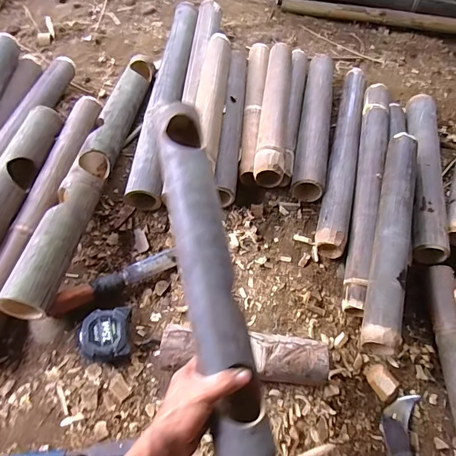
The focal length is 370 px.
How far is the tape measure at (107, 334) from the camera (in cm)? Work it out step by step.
Edge pixels: (104, 309), (104, 362)
Actual size ≈ 9.0 cm
Apparent size = 362 - 309 = 53 px
Distance from the camera = focal length × actual size / apparent size = 370 × 9.0 / 53 = 62.8 cm
